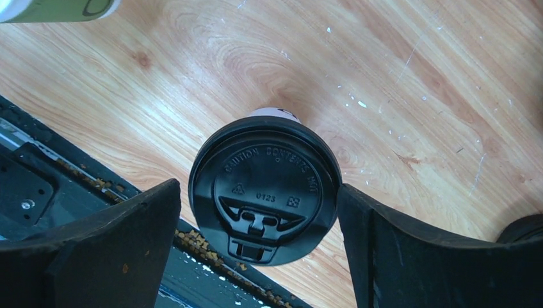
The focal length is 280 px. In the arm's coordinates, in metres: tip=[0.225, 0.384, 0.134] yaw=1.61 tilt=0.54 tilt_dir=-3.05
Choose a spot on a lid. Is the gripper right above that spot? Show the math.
Lid: at (264, 181)
Where the gripper would land: (257, 185)
Offset right in the picture ≈ 0.004 m
Offset up in the picture ≈ 0.004 m
Picture right, in the arm's axes = (cos(yaw), sin(yaw)) = (cos(1.61), sin(1.61)) = (-0.039, 0.999)
Picture up, in the arm's axes = (-sin(yaw), cos(yaw)) = (-0.999, -0.039)
Move = offset right × picture right + offset up × picture up = 0.004 × (-0.039, 0.999) + 0.004 × (-0.999, -0.039) = (-0.004, 0.004) m
Target = tip + move = (0.225, 0.384) + (-0.004, 0.004) = (0.221, 0.388) m
Distance to move = √((-0.004)² + 0.004²) = 0.006 m
Lined up (within 0.02 m)? 0.006 < 0.02, so yes
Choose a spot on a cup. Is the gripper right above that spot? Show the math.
Cup: at (38, 12)
Where the gripper would land: (257, 185)
Offset right in the picture ≈ -0.121 m
Offset up in the picture ≈ 0.090 m
Picture right, in the arm's axes = (cos(yaw), sin(yaw)) = (cos(1.61), sin(1.61)) = (-0.039, 0.999)
Picture up, in the arm's axes = (-sin(yaw), cos(yaw)) = (-0.999, -0.039)
Move = offset right × picture right + offset up × picture up = -0.121 × (-0.039, 0.999) + 0.090 × (-0.999, -0.039) = (-0.085, -0.124) m
Target = tip + move = (0.225, 0.384) + (-0.085, -0.124) = (0.140, 0.260) m
Distance to move = √((-0.085)² + (-0.124)²) = 0.150 m
Lined up (within 0.02 m)? 0.150 ≥ 0.02, so no
